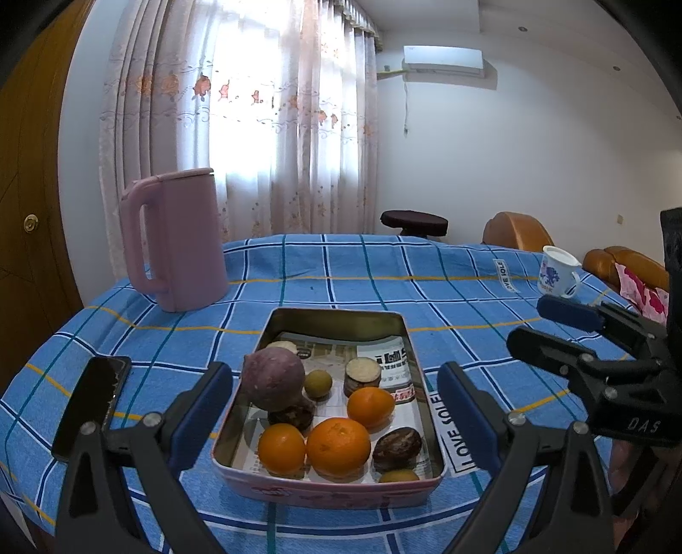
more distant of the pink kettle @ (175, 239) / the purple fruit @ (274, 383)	pink kettle
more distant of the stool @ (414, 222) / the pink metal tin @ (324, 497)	stool
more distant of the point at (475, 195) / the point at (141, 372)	point at (475, 195)
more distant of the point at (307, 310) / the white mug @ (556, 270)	white mug @ (556, 270)
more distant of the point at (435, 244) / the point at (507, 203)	point at (507, 203)
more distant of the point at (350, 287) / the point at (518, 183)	point at (518, 183)
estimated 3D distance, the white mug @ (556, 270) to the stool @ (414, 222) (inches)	67.8
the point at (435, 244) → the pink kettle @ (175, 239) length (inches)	19.1
